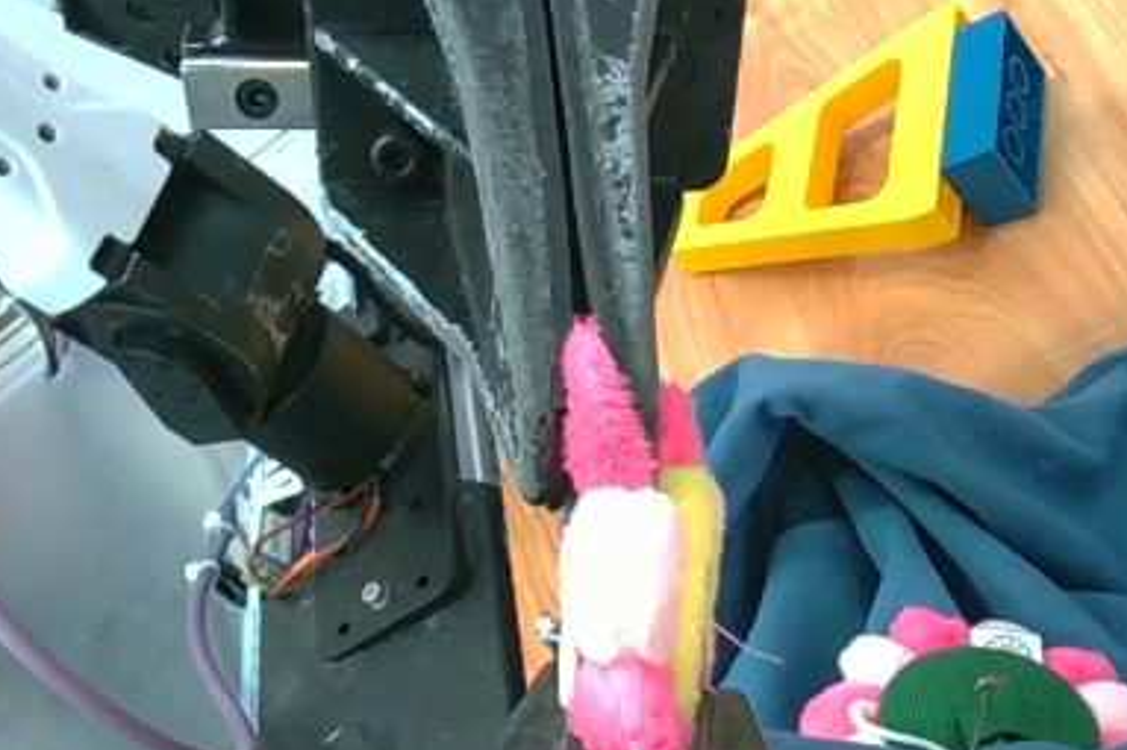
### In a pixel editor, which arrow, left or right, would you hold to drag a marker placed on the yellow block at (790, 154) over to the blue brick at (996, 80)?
right

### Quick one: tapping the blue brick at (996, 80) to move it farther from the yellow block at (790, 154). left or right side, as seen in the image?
left

